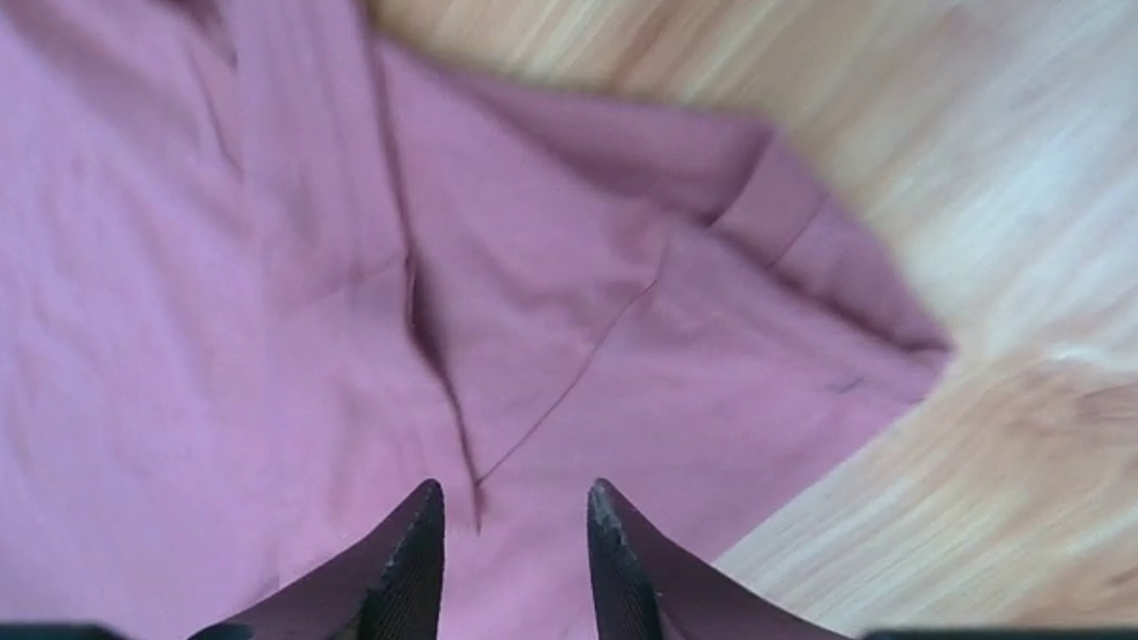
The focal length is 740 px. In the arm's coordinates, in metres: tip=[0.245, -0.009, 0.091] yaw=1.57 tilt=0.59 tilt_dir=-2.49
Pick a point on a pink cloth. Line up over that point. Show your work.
Pink cloth: at (266, 272)
Going straight down, the gripper lands at: (617, 371)
Gap right in the image ≈ -0.120 m
Gap up in the image ≈ 0.020 m
Image right, in the arm's axes = (cos(yaw), sin(yaw)) = (cos(1.57), sin(1.57)) = (0.001, 1.000)
Image up, in the arm's axes = (-sin(yaw), cos(yaw)) = (-1.000, 0.001)
Move = gap right · image right + gap up · image up = -0.120 · (0.001, 1.000) + 0.020 · (-1.000, 0.001) = (-0.020, -0.120) m
New position = tip + move = (0.245, -0.009) + (-0.020, -0.120) = (0.225, -0.129) m
Length of the move = √((-0.020)² + (-0.120)²) = 0.122 m
Already lined up (within 0.02 m)? 0.122 ≥ 0.02, so no
